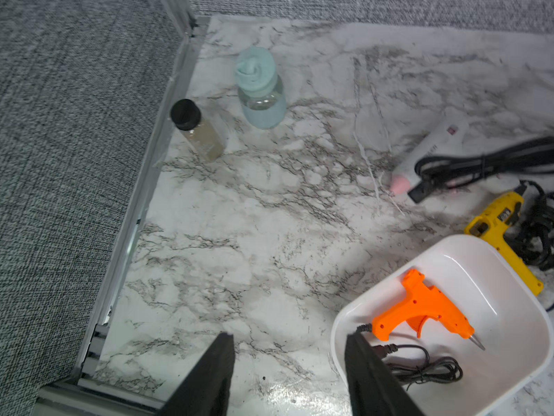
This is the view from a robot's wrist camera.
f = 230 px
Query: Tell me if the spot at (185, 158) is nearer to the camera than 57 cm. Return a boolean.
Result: True
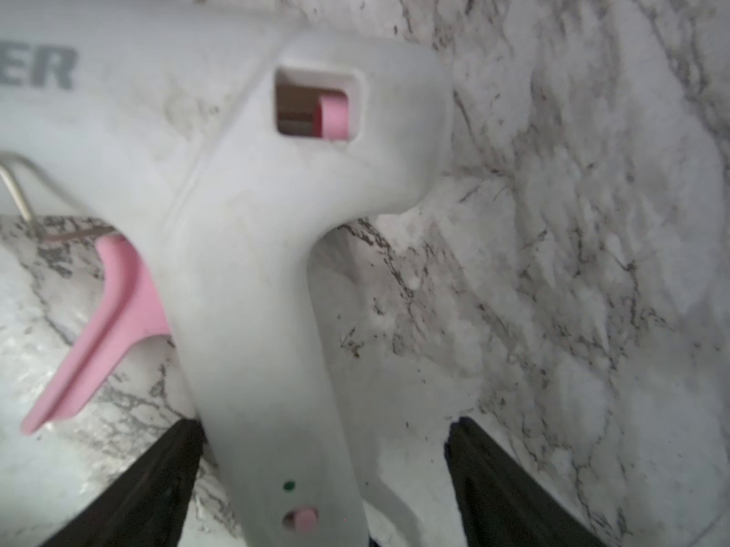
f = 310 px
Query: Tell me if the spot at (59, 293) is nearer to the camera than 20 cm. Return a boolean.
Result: True
